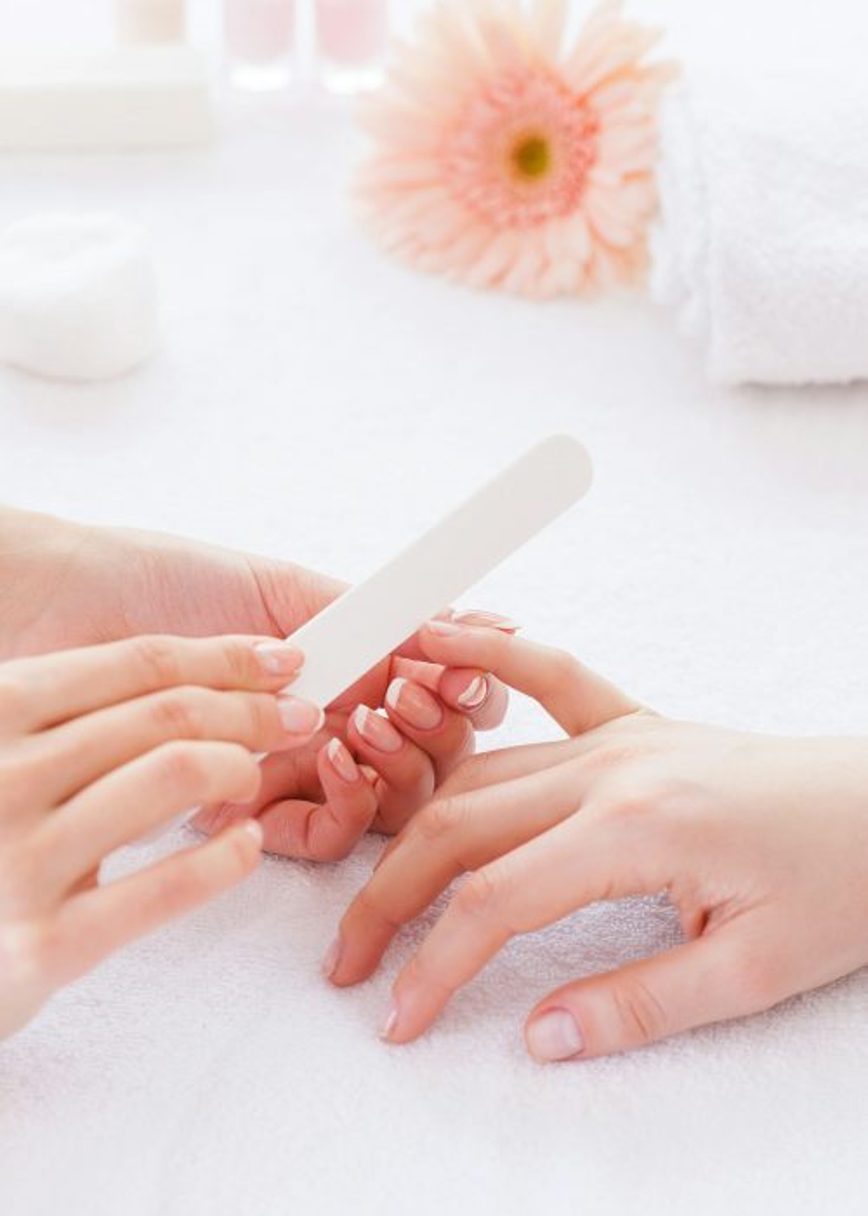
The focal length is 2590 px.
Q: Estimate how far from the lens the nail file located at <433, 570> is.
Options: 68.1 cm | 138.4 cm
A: 68.1 cm
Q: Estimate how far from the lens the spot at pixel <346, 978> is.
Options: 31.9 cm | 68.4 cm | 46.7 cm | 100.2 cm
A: 68.4 cm
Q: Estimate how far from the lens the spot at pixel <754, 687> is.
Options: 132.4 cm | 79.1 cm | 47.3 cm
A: 79.1 cm
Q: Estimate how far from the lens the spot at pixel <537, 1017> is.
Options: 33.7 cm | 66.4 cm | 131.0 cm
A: 66.4 cm
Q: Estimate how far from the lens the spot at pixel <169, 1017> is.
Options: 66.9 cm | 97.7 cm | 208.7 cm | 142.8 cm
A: 66.9 cm
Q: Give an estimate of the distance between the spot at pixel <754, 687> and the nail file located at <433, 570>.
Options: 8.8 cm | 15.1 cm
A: 15.1 cm
